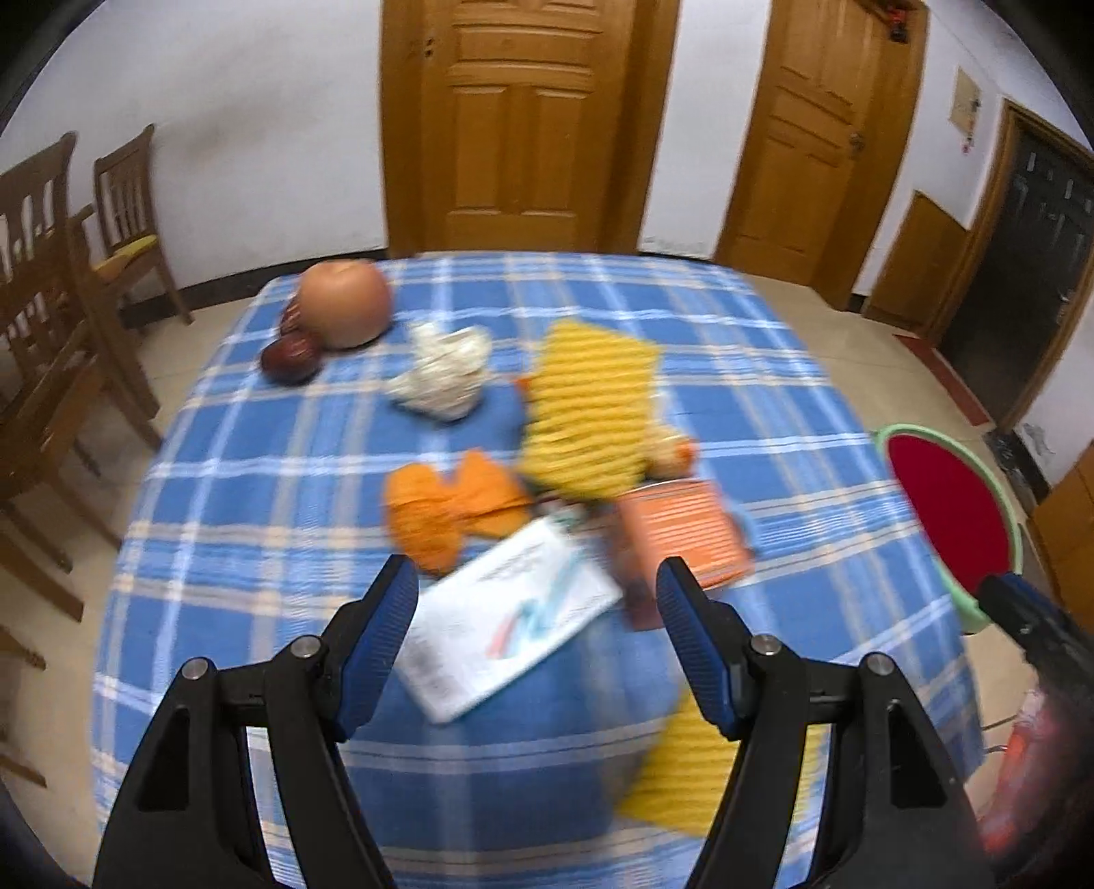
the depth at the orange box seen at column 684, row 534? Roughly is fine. 15 centimetres
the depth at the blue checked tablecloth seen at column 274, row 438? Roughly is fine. 22 centimetres
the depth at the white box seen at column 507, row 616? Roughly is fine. 15 centimetres
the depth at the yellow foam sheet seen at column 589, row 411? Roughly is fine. 19 centimetres
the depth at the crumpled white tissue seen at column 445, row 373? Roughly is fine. 21 centimetres
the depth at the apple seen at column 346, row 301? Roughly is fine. 25 centimetres
